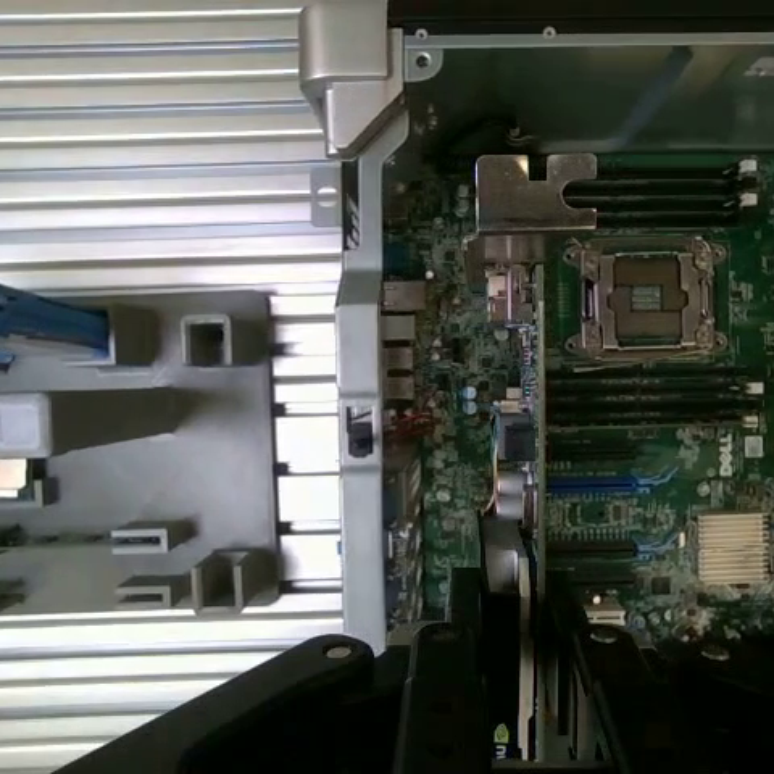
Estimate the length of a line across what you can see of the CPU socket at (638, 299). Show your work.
Physical size ≈ 8.2 cm
Endpoints: (581, 299), (713, 299)
Size in the image = 713 - 581 = 132 px
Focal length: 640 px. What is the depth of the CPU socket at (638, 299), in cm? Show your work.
Distance = focal length · physical size / size in the image = 640 · 8.2 / 132 = 39.8 cm
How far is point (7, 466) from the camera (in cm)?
39.9
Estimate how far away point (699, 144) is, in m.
0.387
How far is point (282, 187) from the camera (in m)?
0.416
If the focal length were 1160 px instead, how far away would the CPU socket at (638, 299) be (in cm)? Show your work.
Distance = focal length · physical size / size in the image = 1160 · 8.2 / 132 = 72.1 cm
